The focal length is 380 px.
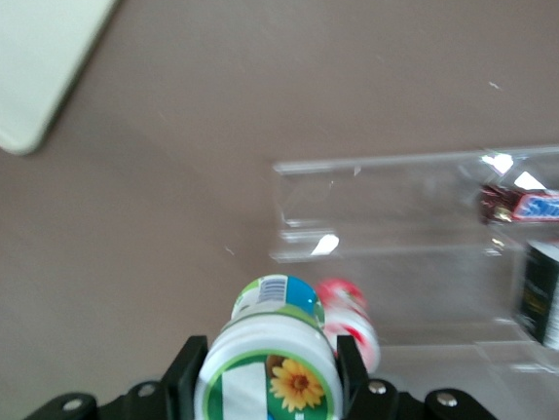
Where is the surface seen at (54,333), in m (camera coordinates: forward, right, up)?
(0.520, -0.309, -0.170)

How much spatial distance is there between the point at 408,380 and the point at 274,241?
0.812 feet

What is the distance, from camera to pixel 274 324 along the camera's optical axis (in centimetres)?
13.8

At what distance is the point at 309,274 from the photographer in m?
0.46

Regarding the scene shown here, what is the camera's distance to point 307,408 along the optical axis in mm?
128

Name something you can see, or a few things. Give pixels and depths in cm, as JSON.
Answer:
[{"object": "gum", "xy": [270, 390], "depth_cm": 12.8}]

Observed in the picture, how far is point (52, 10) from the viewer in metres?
0.43

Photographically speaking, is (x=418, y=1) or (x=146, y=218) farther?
(x=146, y=218)

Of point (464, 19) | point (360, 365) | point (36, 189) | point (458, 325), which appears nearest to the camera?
point (360, 365)

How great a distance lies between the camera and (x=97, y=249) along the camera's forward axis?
487 millimetres

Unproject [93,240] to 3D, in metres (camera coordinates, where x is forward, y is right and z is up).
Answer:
(0.485, -0.235, -0.039)

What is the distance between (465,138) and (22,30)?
0.51 metres

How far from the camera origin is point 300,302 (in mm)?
179

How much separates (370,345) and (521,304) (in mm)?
151

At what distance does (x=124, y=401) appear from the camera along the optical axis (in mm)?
102

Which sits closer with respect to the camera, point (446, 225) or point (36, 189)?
point (446, 225)

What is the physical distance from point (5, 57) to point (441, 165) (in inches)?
20.33

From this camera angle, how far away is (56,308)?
1.679 ft
